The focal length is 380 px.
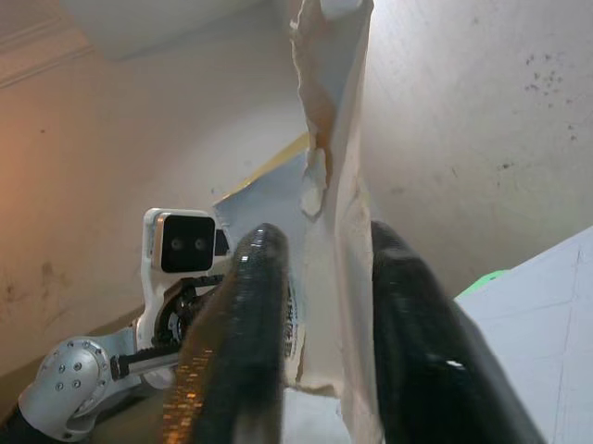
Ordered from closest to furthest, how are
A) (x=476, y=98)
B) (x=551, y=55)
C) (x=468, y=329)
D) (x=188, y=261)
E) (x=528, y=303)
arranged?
1. (x=468, y=329)
2. (x=188, y=261)
3. (x=528, y=303)
4. (x=551, y=55)
5. (x=476, y=98)

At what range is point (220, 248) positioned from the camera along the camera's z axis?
0.281 metres

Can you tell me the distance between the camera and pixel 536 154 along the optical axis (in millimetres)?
903

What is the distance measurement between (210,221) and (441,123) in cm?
107.6

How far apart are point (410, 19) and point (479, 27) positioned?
263 mm

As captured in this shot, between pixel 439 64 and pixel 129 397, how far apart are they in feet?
3.599

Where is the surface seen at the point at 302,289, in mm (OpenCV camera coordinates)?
(2, 26, 135)

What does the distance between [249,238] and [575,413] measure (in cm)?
33.2

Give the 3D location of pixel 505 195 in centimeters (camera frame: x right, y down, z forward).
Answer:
(58.1, -6.3, 104.6)

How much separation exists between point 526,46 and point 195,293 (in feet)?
2.984

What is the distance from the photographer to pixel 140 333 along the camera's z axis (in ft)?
0.845

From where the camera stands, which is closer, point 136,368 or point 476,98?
point 136,368

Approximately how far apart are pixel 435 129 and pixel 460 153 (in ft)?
0.399

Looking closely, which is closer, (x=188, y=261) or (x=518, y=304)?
(x=188, y=261)

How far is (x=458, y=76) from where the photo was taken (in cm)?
101.6

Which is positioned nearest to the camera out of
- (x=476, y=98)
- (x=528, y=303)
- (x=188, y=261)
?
(x=188, y=261)

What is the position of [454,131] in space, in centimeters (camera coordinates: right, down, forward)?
(47.5, -26.2, 113.1)

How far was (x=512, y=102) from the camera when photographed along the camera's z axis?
0.901 meters

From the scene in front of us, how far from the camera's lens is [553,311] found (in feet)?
1.423

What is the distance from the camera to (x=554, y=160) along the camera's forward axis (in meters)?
0.871

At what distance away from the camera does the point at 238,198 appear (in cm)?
18.9

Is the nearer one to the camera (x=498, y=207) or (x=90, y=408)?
(x=90, y=408)

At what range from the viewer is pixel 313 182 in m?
0.115
